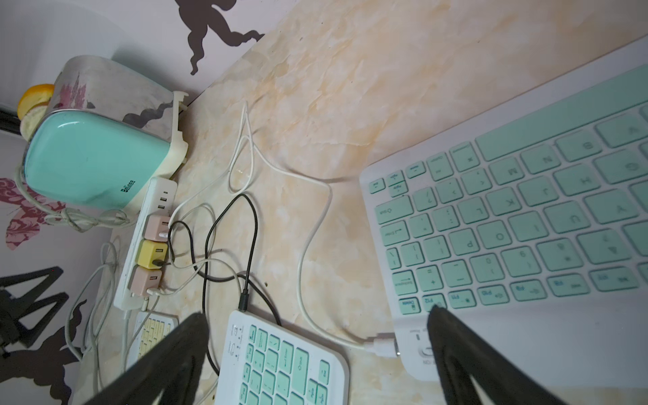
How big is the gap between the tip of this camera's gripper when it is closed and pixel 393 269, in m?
0.102

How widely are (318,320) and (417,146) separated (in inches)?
6.61

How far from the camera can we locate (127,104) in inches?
15.75

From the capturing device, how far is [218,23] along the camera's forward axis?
0.416 meters

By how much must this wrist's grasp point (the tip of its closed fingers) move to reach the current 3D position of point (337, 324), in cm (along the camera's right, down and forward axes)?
(1.8, 5.4, 10.0)

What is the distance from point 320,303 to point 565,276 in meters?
0.166

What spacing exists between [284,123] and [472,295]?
264 millimetres

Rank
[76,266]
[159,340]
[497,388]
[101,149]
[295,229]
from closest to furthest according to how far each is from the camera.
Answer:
[497,388] < [295,229] < [159,340] < [101,149] < [76,266]

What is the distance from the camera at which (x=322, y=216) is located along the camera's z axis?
23.1 centimetres

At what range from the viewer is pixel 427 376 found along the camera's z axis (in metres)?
0.148

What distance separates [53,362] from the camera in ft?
1.838

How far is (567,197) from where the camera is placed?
0.132 m

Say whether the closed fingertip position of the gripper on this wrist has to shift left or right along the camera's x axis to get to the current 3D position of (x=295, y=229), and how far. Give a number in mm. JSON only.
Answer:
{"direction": "left", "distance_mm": 23}

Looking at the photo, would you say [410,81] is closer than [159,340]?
Yes

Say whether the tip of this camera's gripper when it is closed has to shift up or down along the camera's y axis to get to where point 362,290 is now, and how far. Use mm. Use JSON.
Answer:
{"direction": "down", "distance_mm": 24}

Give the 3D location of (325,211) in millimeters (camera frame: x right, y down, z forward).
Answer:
(10, 16, 231)

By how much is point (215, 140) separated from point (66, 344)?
667mm

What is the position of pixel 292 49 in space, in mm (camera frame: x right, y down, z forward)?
(-35, -202, 339)

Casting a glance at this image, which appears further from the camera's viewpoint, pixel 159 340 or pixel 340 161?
pixel 159 340

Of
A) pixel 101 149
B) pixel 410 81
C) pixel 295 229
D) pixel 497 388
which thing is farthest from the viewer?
pixel 101 149

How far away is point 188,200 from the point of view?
420 millimetres

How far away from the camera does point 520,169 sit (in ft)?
0.479

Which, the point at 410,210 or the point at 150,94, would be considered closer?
the point at 410,210

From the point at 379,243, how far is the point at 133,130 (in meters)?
0.436

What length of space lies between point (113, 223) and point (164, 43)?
35.7 centimetres

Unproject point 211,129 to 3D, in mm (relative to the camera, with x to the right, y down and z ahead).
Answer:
(-197, -116, 430)

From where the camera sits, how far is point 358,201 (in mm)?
212
